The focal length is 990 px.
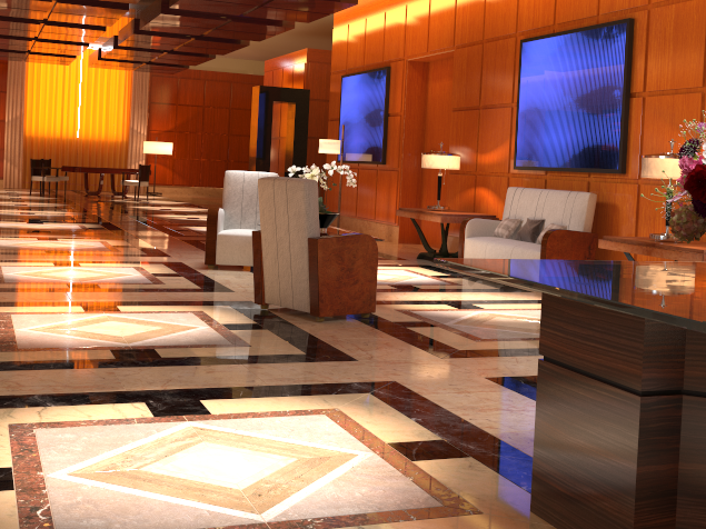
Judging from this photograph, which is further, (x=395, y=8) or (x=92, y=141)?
(x=92, y=141)

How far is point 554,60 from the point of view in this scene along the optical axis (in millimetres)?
10135

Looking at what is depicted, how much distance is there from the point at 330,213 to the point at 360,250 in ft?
5.83

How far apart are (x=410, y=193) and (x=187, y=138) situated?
53.9 ft

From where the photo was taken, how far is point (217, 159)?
2969 centimetres

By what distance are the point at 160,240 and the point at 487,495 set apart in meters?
9.89

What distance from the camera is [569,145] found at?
9.87 meters

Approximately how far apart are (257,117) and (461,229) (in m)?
8.51

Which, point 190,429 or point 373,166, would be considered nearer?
point 190,429

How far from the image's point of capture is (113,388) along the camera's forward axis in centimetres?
456

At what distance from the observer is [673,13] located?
8430 mm

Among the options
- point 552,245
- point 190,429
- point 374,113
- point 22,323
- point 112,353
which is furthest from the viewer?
point 374,113

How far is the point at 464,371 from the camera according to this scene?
17.4ft

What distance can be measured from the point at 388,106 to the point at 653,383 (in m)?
12.1

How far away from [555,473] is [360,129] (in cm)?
1266

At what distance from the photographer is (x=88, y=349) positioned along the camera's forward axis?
5423mm

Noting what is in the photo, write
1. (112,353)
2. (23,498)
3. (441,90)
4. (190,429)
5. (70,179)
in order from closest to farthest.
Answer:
(23,498) → (190,429) → (112,353) → (441,90) → (70,179)

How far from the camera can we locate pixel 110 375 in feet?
15.8

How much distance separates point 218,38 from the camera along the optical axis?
18.3m

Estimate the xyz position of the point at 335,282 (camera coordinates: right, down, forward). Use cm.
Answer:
(-12, 12, 670)

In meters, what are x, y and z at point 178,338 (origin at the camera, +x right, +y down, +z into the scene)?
(-1.02, 0.43, 5.88)

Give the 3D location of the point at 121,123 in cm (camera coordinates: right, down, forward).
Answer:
(-670, -409, 2857)
